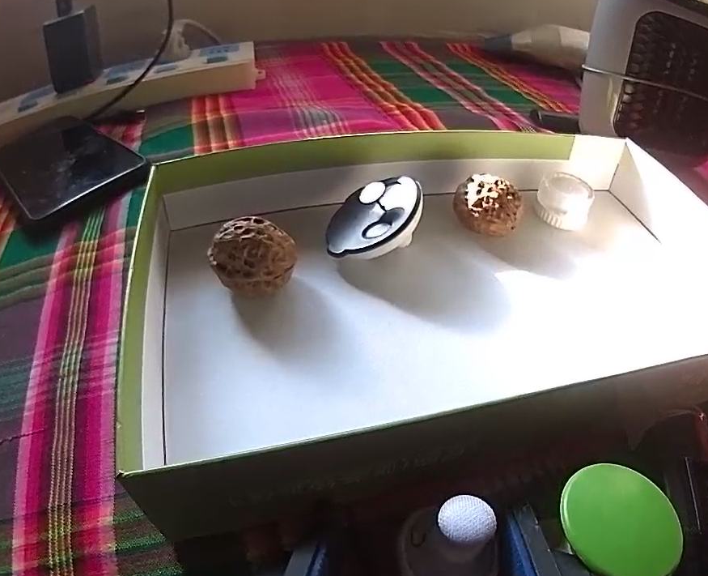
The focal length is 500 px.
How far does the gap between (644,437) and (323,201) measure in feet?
0.541

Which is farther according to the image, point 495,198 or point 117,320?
point 495,198

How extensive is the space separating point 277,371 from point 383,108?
241mm

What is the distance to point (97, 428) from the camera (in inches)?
5.57

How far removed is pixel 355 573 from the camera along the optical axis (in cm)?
11.0

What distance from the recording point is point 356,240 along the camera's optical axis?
0.619 feet

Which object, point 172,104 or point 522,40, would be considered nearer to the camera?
point 172,104

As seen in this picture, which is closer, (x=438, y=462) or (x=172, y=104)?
(x=438, y=462)

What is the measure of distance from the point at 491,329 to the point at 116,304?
0.146 meters

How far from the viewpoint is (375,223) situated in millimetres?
191

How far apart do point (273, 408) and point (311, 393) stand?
0.51 inches

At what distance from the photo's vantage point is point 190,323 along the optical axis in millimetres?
173

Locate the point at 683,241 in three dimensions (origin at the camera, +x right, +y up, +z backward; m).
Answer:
(0.160, 0.030, -0.208)

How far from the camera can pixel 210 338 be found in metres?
0.168

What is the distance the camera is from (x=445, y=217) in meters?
0.226

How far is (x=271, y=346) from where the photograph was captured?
165mm

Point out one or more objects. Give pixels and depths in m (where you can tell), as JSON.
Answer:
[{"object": "black-and-white gadget", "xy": [376, 220], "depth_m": 0.191}, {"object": "green-rimmed box", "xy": [137, 322], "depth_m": 0.137}, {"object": "phone", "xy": [69, 176], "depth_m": 0.254}, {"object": "green mushroom-shaped cap", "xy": [621, 534], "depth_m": 0.086}, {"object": "small clear jar", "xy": [564, 200]}, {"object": "small heater", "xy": [659, 70], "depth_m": 0.259}]

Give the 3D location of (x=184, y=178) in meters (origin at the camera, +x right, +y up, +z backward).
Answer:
(-0.073, 0.049, -0.203)
